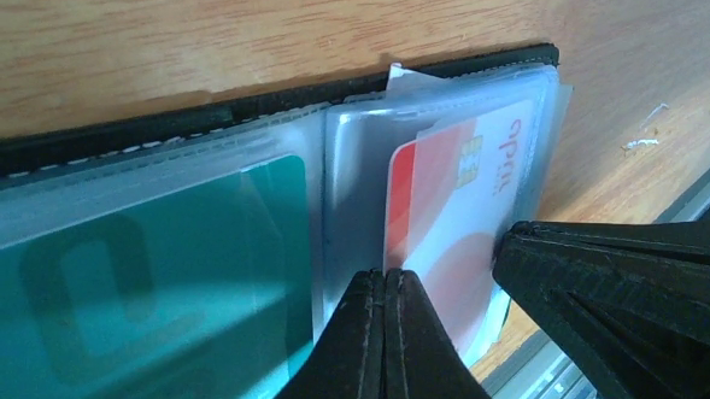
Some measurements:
### In Hebrew reading order, which of the teal credit card at (158, 267) or the red-and-white credit card at (464, 194) would be read first?
1) the red-and-white credit card
2) the teal credit card
1

### If the box drawn around the red-and-white credit card at (464, 194) is expanded until it covers the teal credit card at (158, 267) too, which vertical edge of the box stays where it was, the right or left one?
1) right
2) left
1

### Would a student be correct in claiming the camera is closer to the teal credit card at (158, 267) than to the red-and-white credit card at (464, 194)?
1) no
2) yes
2

